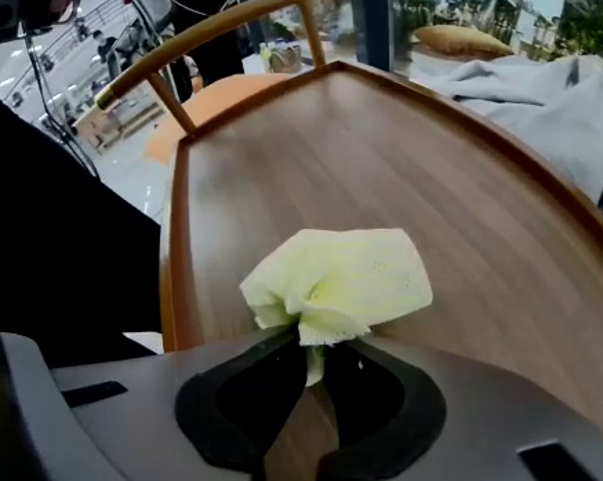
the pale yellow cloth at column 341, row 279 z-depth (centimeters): 10.0
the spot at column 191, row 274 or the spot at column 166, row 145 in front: spot at column 191, row 274
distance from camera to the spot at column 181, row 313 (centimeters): 13.5
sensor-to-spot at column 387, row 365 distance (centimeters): 6.6
